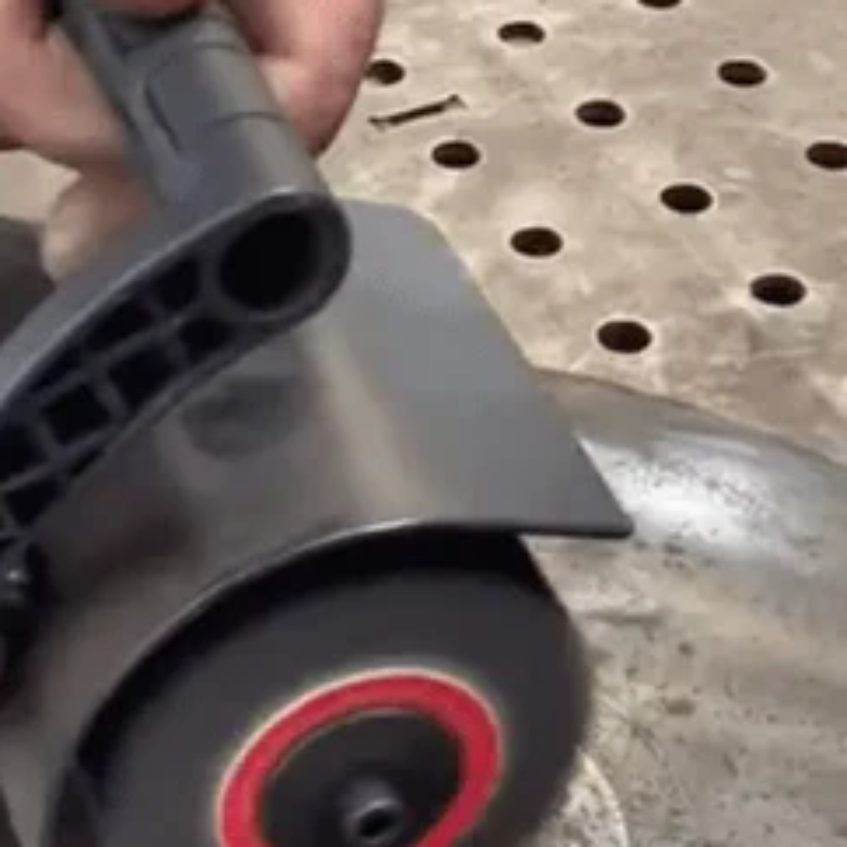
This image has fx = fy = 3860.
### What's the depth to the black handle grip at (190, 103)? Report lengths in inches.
32.7 inches

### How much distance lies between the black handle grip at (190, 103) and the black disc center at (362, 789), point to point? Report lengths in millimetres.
164 millimetres

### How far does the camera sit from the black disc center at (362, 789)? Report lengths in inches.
35.3 inches

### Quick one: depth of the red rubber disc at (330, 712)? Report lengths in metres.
0.878 metres

